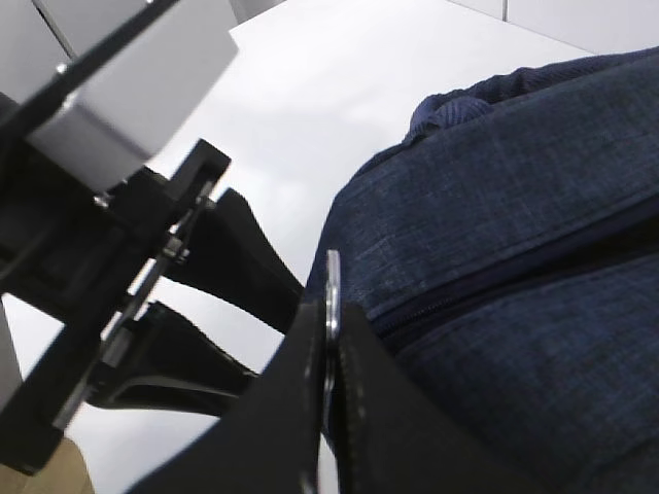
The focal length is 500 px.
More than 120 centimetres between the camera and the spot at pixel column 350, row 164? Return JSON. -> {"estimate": false}
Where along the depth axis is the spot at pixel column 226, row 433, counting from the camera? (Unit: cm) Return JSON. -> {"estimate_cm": 7}
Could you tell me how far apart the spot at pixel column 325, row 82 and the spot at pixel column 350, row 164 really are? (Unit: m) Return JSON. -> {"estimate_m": 0.15}
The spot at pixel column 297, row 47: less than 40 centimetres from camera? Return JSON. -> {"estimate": false}
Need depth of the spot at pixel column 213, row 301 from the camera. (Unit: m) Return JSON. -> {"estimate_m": 0.41}
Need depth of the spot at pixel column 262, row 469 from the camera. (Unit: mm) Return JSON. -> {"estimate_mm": 60}
